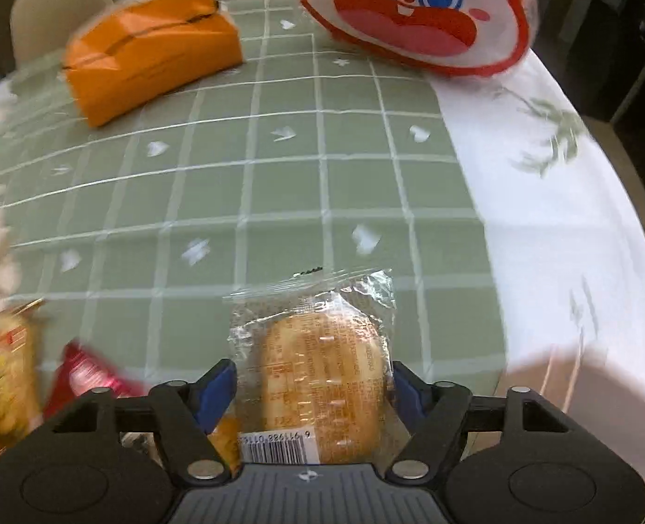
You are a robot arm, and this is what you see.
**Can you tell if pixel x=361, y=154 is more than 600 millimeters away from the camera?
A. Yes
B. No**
B. No

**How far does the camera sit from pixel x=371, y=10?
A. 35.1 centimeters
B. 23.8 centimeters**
B. 23.8 centimeters

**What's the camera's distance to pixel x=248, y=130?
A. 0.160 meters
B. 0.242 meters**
B. 0.242 meters

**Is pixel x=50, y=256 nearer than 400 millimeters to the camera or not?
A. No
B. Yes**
B. Yes

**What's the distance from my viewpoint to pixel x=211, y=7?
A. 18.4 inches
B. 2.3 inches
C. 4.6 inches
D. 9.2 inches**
D. 9.2 inches

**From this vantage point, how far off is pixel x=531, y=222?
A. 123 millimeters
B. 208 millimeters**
B. 208 millimeters

